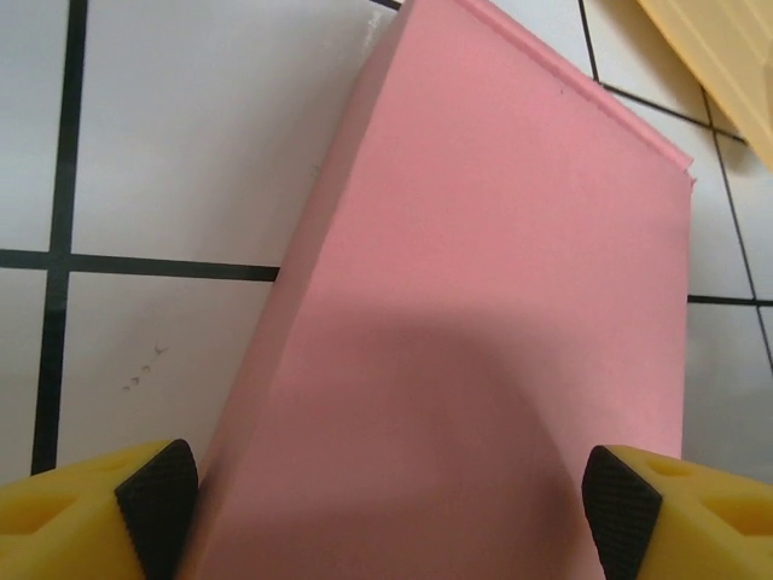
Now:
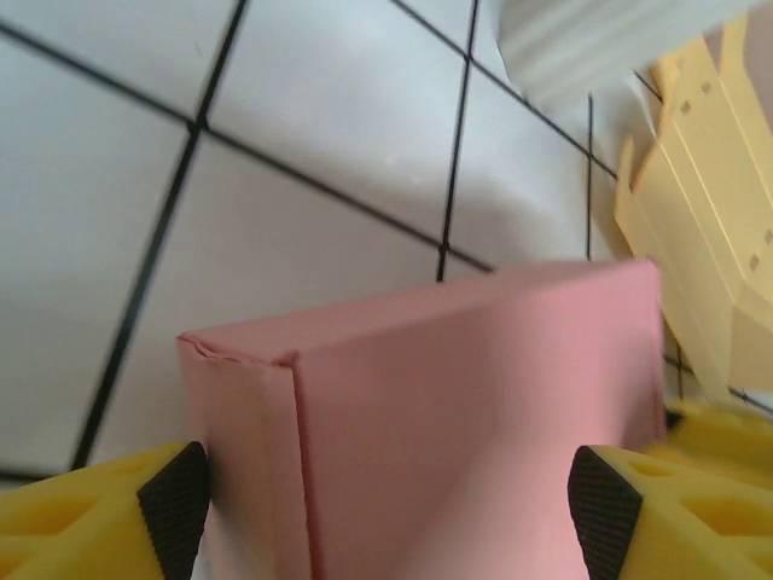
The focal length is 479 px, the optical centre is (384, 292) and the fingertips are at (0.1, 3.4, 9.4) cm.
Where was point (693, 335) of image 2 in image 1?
[722, 81]
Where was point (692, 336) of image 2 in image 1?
[721, 82]
